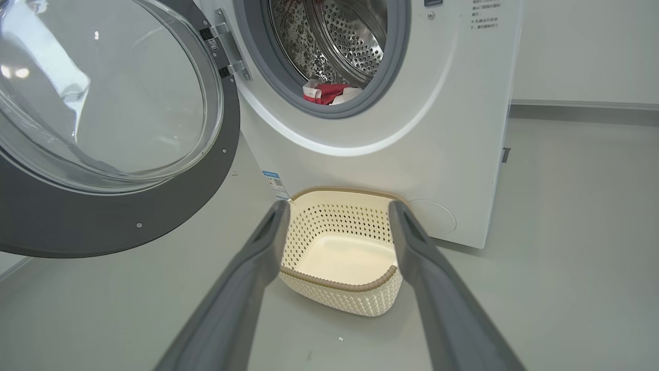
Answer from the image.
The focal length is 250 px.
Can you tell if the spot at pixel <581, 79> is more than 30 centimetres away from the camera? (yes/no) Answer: yes
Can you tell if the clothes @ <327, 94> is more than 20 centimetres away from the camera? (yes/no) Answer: yes
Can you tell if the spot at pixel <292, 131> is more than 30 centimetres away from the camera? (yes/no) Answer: yes
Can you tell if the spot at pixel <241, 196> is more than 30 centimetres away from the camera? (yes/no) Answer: yes
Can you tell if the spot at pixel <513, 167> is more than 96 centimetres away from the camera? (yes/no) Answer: no
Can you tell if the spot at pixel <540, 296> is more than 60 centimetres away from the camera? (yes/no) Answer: no
